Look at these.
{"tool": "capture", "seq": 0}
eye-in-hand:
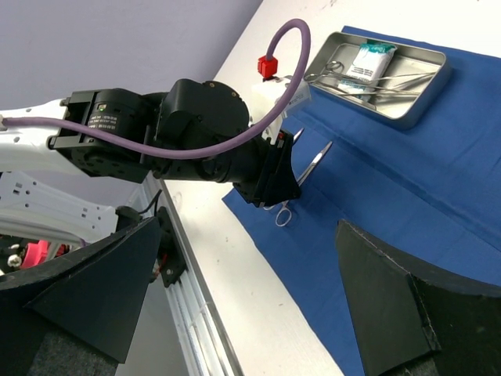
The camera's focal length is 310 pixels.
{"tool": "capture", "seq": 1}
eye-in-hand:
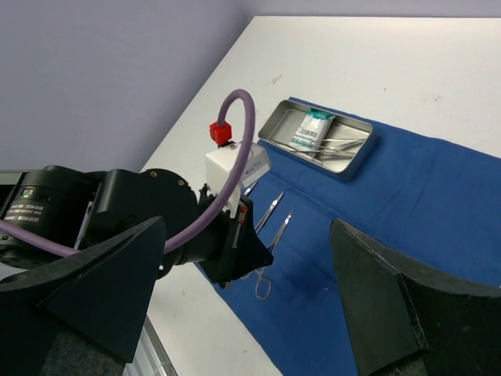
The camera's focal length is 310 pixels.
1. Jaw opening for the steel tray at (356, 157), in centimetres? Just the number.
9.0
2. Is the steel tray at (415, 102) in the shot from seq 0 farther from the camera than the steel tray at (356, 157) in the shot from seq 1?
no
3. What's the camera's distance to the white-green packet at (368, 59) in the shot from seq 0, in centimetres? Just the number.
41.0
